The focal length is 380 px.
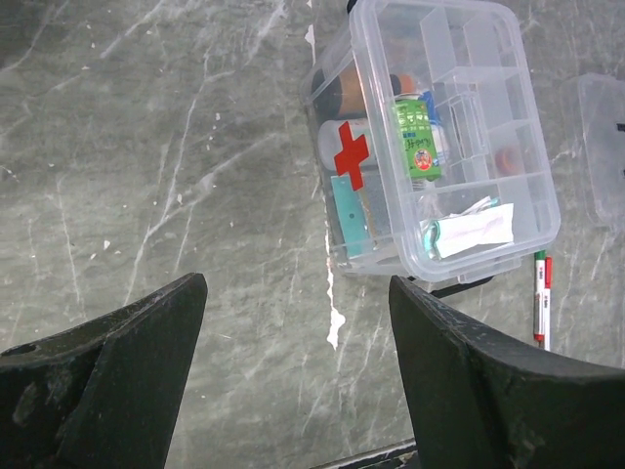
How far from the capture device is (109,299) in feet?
0.969

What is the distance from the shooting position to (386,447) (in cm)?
37.7

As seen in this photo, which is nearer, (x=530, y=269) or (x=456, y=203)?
(x=456, y=203)

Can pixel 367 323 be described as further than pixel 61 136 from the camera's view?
Yes

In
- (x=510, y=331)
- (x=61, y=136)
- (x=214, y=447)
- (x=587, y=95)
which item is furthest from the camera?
(x=587, y=95)

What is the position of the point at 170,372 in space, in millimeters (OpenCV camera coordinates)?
(-41, 40, 112)

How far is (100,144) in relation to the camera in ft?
0.994

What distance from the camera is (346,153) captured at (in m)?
0.328

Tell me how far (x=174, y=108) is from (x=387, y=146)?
18.9 cm

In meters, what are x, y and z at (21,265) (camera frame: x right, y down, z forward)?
(-0.211, 0.021, 0.275)

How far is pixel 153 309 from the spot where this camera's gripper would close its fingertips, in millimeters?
64

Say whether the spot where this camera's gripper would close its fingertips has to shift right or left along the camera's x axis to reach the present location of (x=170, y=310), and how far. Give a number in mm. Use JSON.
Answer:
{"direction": "left", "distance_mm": 43}

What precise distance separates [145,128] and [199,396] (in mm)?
227

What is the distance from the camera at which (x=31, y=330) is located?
274 millimetres

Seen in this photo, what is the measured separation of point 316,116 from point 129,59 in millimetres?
172

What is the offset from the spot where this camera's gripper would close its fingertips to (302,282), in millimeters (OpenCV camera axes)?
(-10, 24, 210)

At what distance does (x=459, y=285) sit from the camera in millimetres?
431

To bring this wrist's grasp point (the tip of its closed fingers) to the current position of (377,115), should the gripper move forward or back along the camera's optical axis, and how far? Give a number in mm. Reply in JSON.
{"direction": "forward", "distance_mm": 114}

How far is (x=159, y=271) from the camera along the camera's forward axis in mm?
312

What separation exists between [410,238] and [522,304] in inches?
11.77

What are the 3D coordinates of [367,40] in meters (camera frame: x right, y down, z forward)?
(0.039, -0.135, 0.261)

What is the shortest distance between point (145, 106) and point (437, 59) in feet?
0.798

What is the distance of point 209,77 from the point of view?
0.344 m

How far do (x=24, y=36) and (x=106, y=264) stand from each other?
0.605 ft

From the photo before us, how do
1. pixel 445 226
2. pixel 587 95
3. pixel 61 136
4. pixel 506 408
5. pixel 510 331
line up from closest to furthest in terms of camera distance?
pixel 506 408 < pixel 445 226 < pixel 61 136 < pixel 510 331 < pixel 587 95

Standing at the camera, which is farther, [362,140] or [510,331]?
[510,331]

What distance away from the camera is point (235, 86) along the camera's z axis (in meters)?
0.353
